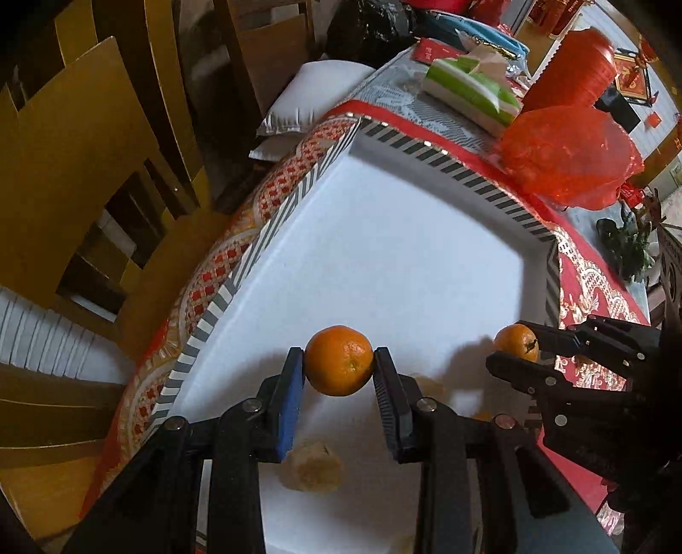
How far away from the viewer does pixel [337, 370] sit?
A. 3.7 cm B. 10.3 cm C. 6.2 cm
B
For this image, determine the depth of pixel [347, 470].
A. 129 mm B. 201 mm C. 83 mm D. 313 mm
A
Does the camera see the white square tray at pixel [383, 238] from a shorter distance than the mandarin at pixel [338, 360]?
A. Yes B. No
B
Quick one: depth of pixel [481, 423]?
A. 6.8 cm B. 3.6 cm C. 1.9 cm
A
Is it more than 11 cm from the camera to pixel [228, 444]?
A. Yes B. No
B
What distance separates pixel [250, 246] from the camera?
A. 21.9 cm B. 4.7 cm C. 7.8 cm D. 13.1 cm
D
